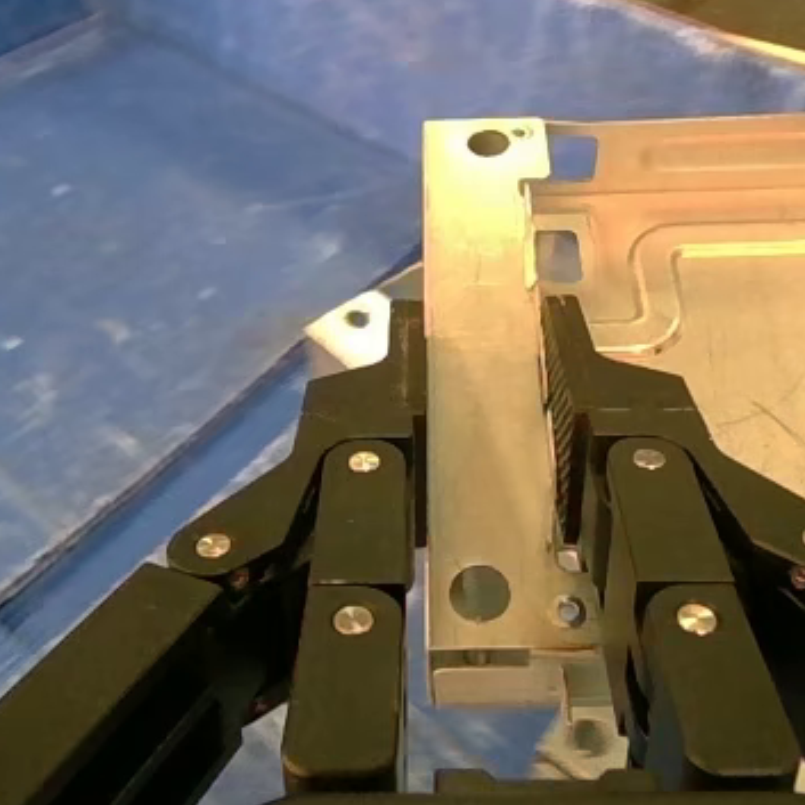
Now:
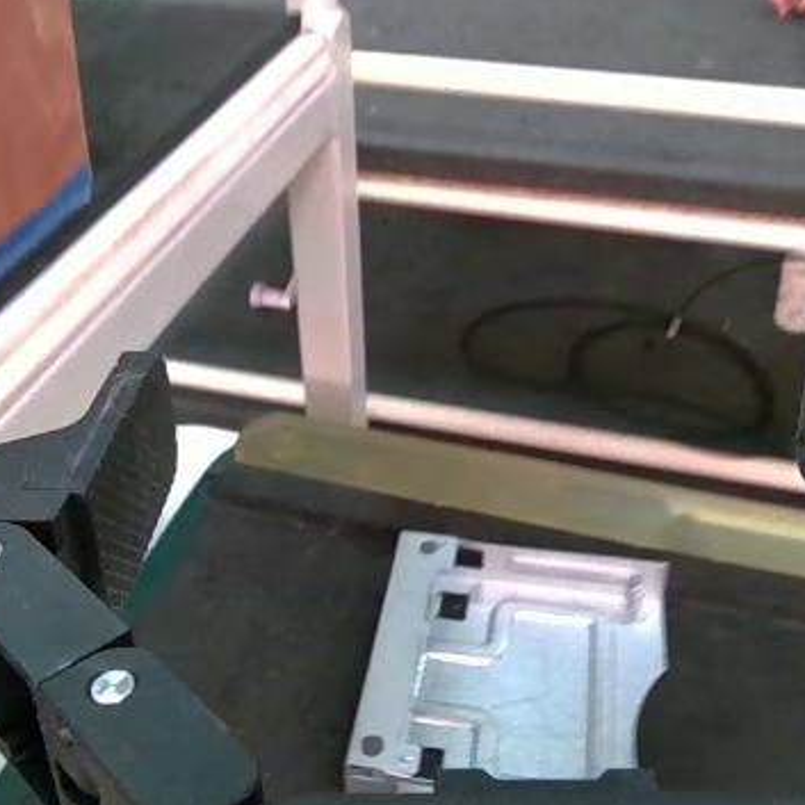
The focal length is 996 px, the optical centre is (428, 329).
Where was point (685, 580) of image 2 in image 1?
out of view
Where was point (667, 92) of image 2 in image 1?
out of view
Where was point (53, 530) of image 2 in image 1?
on the gripper
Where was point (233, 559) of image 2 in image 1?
out of view
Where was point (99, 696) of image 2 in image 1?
on the gripper
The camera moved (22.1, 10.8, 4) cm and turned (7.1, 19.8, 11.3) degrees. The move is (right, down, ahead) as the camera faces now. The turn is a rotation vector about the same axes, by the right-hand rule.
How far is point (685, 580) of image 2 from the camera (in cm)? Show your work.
Match in image 1: out of view, so can't triangulate
Depth: about 43.9 cm
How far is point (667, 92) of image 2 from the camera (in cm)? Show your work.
Match in image 1: out of view, so can't triangulate
Depth: about 83.5 cm
